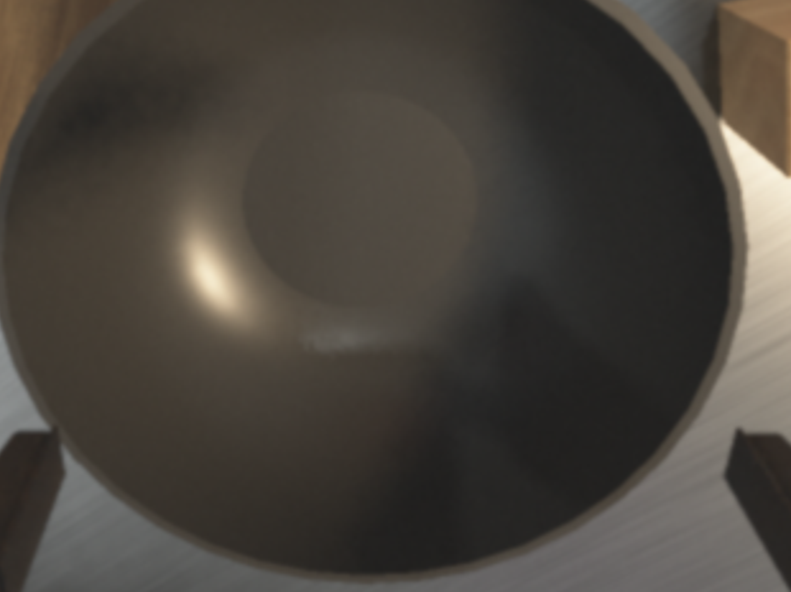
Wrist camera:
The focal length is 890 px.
Relative to the end effector, the spot at pixel column 108, row 118 falls on the left.
Right now, the bowl located at column 368, row 248 is 133mm from the gripper tips.
Along the gripper's pointing direction, the spot at pixel column 108, row 118 lies ahead of the fingertips by 106mm.
For pointing at the spot at pixel column 108, row 118, the required shift in the wrist image is up.
